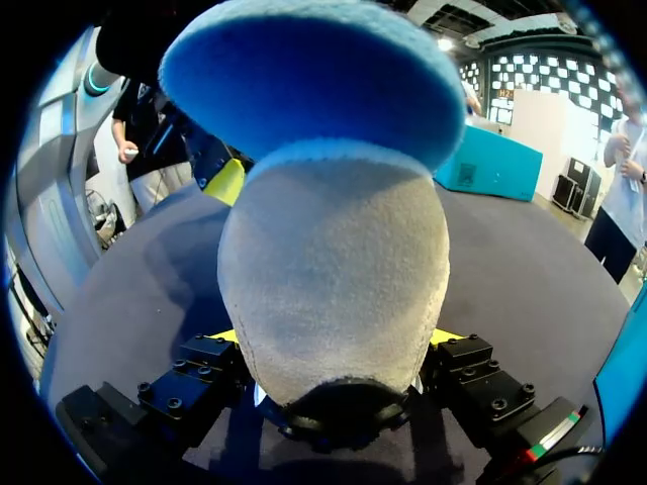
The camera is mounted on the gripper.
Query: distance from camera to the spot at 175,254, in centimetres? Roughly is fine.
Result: Roughly 21 centimetres
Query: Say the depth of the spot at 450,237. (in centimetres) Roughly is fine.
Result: Roughly 23 centimetres
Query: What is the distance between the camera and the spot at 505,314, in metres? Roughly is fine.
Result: Roughly 0.14 metres
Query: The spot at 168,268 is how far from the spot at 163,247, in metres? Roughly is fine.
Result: Roughly 0.06 metres
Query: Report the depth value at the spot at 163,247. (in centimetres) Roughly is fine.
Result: Roughly 22 centimetres
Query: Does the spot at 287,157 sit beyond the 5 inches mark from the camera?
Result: No
